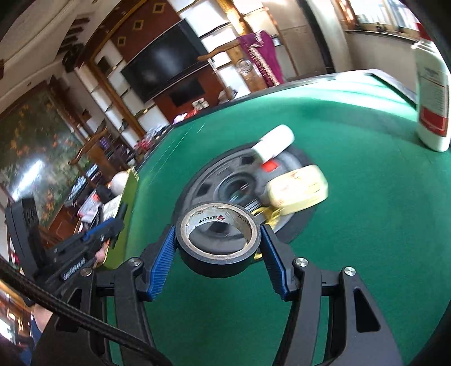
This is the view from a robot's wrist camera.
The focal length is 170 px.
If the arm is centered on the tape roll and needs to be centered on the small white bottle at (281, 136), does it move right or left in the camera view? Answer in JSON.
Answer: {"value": "right"}
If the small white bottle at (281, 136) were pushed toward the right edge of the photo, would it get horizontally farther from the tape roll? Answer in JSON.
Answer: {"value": "yes"}
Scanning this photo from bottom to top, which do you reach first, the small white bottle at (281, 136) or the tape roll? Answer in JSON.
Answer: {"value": "the tape roll"}
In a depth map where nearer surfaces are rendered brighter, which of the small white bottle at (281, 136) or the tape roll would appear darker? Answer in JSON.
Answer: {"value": "the small white bottle"}
